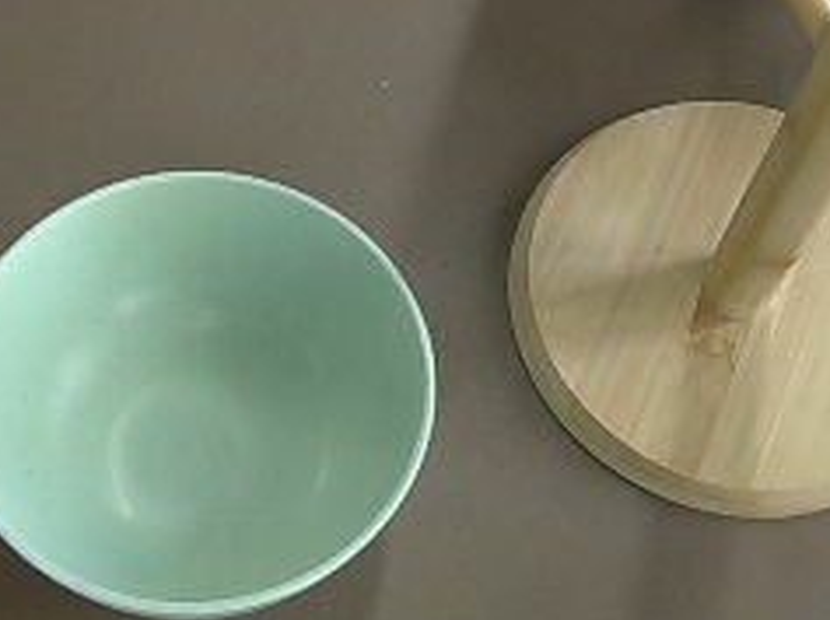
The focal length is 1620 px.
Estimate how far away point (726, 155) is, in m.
0.558
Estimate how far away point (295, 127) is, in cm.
56.1
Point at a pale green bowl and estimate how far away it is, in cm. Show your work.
Location: (190, 387)
Endpoints: (190, 173), (190, 614)
Apparent span = 614 - 173 = 441 px
Physical span ≈ 13.1 cm
Distance from the camera = focal length · physical span / apparent span = 1620 · 13.1 / 441 = 48.1 cm
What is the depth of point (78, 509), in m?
0.467
